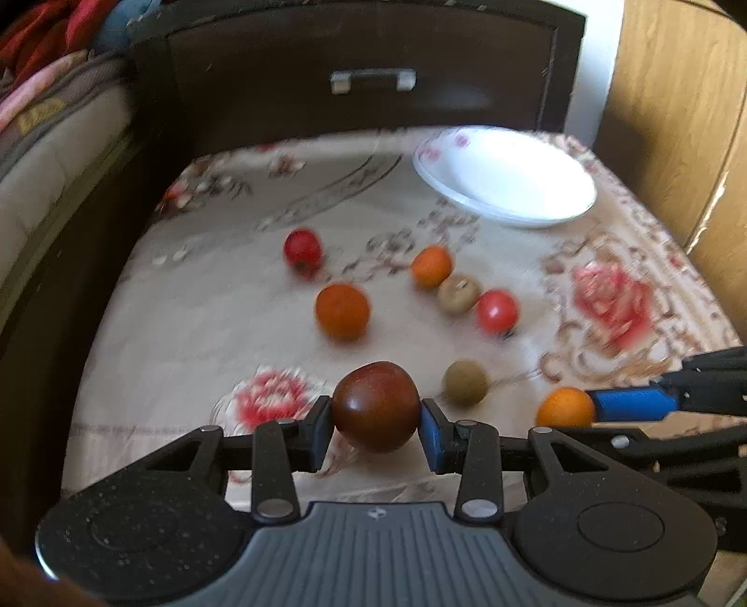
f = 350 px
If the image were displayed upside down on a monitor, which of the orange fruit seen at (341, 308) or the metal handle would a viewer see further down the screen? the metal handle
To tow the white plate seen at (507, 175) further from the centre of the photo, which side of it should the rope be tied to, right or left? right
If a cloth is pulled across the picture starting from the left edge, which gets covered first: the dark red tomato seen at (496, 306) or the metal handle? the metal handle
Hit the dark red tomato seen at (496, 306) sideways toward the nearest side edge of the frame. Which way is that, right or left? right
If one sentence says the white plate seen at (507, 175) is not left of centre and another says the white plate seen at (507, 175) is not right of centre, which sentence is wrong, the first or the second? the second
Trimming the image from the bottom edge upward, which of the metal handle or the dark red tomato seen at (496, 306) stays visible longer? the metal handle
